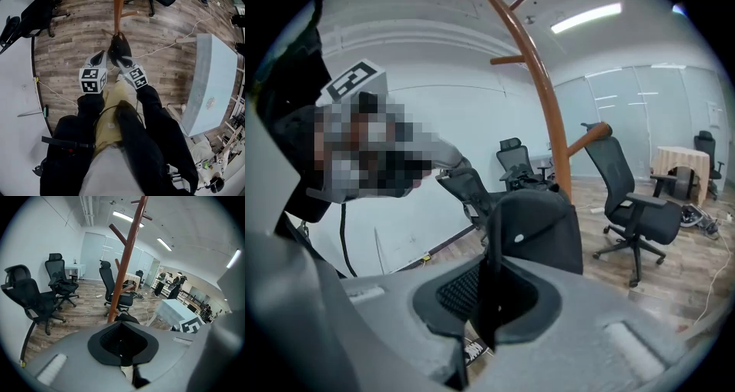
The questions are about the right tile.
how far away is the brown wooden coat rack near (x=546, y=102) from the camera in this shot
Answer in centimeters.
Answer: Approximately 16.1 centimeters
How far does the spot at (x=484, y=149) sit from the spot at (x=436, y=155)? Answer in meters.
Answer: Approximately 1.735 meters
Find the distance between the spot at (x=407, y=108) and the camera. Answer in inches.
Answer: Approximately 40.3 inches
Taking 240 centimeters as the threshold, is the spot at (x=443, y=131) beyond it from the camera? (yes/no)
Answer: No
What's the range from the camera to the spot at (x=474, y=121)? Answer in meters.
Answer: Approximately 1.563 meters
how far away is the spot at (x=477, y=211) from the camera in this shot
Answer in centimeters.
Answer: Approximately 117.2 centimeters
